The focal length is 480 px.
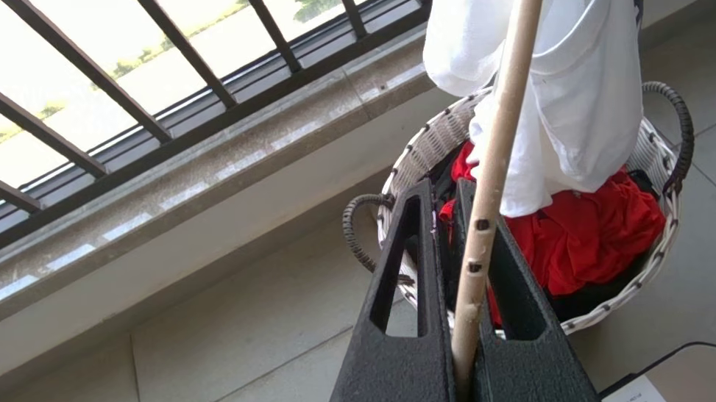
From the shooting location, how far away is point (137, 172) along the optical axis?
87.8 centimetres

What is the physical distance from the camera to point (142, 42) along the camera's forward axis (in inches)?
30.82

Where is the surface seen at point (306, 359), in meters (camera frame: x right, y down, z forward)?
(-0.100, 0.314, 0.950)

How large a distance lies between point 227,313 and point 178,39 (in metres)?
0.574

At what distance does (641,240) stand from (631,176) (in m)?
0.109

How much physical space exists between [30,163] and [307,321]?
0.568 m

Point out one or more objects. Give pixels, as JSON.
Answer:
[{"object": "basket", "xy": [654, 269]}, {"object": "cream wire hanger", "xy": [500, 135]}]

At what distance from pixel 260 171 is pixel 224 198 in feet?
0.278

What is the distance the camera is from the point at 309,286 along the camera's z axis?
3.375 feet

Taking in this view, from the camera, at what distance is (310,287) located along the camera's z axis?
3.365 feet

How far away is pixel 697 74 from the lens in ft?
3.217

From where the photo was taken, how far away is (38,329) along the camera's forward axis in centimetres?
99.4

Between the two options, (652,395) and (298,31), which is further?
(298,31)

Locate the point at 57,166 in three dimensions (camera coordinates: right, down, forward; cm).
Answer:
(-53.2, -6.1, 90.2)

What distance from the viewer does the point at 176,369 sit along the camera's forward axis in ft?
3.379

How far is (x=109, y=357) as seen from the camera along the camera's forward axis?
1.092 metres
